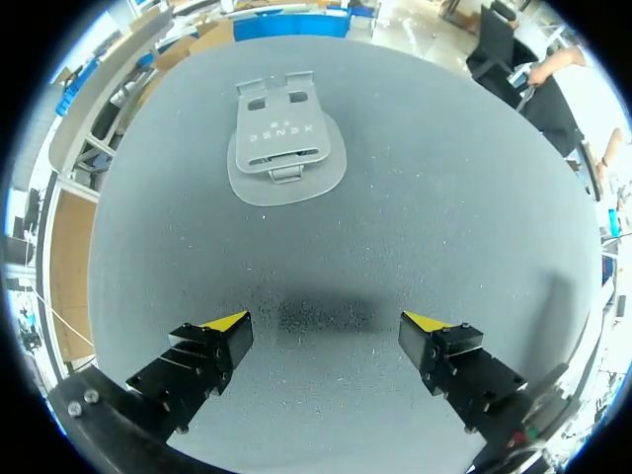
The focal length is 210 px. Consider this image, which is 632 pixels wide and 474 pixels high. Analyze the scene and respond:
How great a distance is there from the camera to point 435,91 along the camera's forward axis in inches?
6.28

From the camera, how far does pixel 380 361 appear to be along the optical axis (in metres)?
0.121

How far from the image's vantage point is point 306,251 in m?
0.128

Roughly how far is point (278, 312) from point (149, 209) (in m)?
0.137

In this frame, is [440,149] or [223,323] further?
[440,149]

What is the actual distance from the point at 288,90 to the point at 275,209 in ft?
0.310

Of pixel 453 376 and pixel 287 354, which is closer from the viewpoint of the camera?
pixel 453 376

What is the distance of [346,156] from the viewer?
13.9cm

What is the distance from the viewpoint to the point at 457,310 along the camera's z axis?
0.423 feet

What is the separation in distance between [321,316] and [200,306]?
0.082m

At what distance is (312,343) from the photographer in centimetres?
12.1

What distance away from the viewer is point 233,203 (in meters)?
0.130

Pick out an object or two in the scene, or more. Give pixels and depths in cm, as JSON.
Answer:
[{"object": "flat grey metal phone stand", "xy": [283, 138], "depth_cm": 11.6}]

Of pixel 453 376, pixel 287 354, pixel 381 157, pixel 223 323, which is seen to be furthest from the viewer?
pixel 381 157

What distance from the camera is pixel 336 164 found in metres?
0.138

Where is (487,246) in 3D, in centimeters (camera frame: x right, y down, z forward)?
(13.7, 0.2, 13.7)

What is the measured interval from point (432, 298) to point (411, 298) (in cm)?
1.7

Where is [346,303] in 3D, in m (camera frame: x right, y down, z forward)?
(0.013, 0.037, 0.125)
